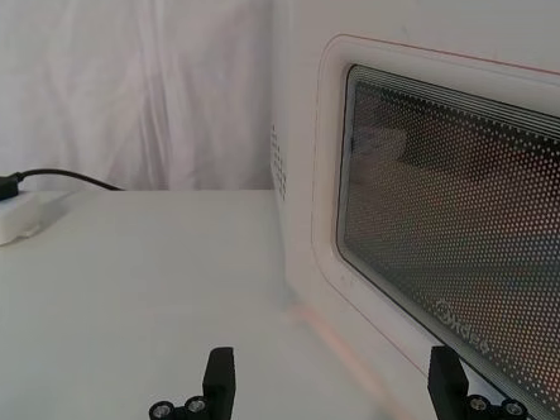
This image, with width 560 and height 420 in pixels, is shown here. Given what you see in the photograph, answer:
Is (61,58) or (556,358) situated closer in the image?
(556,358)

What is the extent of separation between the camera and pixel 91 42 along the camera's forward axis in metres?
0.617

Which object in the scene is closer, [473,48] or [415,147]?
[473,48]

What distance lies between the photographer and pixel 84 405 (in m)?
0.308

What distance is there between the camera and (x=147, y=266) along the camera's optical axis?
46.2 centimetres

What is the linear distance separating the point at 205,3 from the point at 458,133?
479 millimetres

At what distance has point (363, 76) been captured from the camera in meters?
0.269

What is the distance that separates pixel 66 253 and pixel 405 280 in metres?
0.345

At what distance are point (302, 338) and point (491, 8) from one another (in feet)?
0.841

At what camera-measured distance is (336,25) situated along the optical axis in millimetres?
280

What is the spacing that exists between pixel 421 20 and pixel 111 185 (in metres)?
0.557

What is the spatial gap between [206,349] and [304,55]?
0.211 metres

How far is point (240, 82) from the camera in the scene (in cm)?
64.7

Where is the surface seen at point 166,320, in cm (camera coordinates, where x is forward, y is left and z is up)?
(38.7, 8.6, -8.3)

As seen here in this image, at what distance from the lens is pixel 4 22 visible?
605mm

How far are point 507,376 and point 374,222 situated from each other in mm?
105

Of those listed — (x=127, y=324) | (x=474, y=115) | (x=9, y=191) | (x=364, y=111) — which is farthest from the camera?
(x=9, y=191)

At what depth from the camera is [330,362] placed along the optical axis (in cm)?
34.1

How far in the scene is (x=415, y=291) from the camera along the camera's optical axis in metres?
0.256

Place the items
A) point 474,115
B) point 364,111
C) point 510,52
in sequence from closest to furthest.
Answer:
point 510,52 → point 474,115 → point 364,111

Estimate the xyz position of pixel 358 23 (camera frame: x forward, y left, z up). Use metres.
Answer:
(0.261, -0.042, 0.099)

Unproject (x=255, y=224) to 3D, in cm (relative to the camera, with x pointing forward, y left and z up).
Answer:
(54.2, 2.5, -1.5)

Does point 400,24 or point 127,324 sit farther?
point 127,324
